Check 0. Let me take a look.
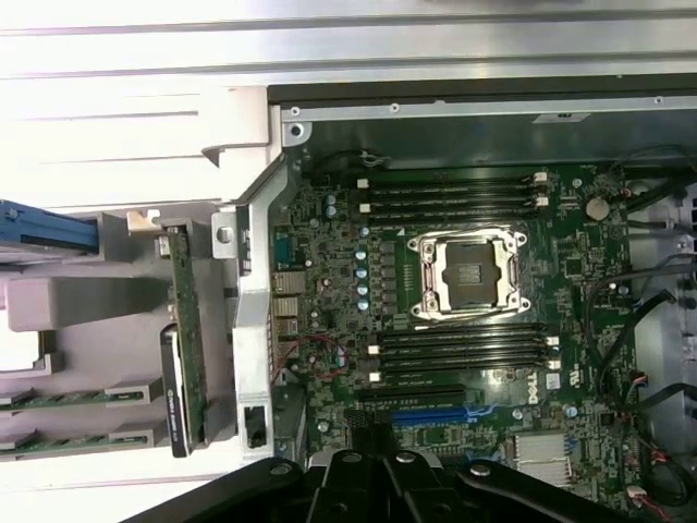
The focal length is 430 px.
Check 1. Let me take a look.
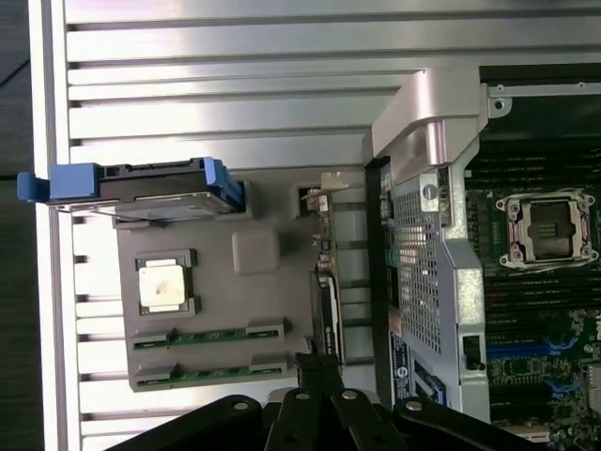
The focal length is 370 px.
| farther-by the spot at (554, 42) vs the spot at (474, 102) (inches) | 6.9 |
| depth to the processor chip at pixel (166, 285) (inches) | 13.9 |
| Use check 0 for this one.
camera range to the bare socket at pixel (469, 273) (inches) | 14.3 |
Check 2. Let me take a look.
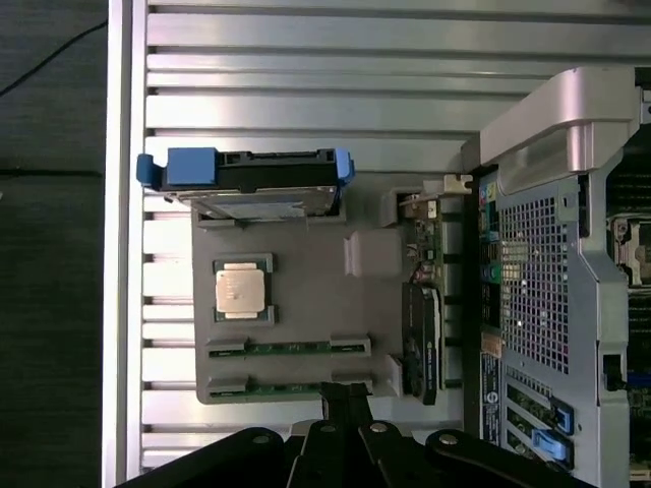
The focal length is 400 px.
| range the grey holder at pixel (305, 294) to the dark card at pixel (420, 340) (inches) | 4.5 |
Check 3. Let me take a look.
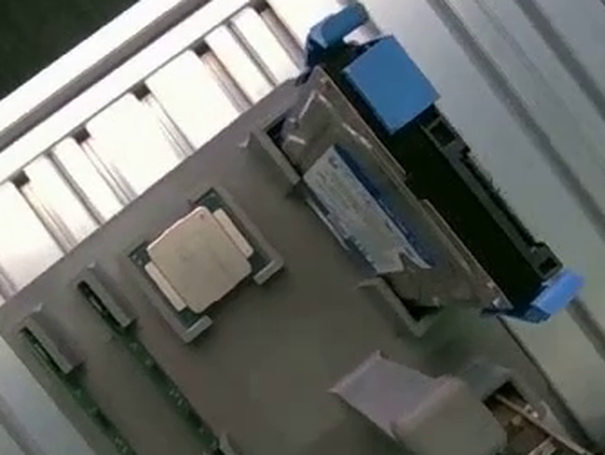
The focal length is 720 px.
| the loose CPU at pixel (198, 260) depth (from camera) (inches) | 13.9 |
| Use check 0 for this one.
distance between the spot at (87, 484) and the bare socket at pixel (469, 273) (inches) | 15.0 |
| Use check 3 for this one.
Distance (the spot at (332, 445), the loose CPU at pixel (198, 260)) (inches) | 4.7 |
